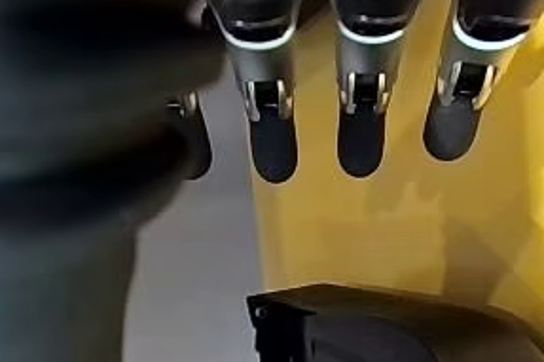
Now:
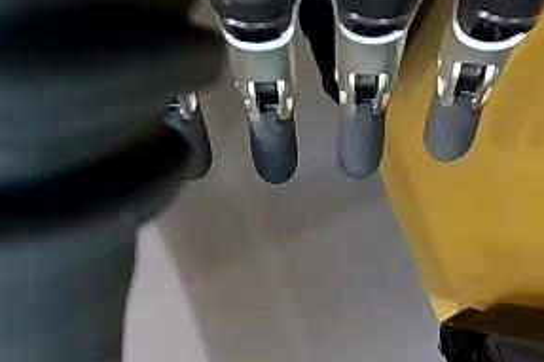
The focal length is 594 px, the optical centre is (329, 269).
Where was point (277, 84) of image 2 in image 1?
on the gripper
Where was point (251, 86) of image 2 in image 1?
on the gripper
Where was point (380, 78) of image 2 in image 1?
on the gripper
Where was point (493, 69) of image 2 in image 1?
on the gripper
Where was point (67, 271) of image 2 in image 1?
on the gripper
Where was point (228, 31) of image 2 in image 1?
on the gripper
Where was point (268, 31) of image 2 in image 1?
on the gripper
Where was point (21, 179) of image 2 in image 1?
on the gripper
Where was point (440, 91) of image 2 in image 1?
on the gripper
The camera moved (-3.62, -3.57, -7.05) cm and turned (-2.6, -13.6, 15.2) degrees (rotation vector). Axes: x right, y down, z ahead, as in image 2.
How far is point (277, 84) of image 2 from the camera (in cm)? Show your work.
In image 1: it moves with the camera, so can't triangulate
Depth by eye: about 16.5 cm
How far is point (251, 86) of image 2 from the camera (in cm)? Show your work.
In image 1: it moves with the camera, so can't triangulate
Depth by eye: about 16.5 cm
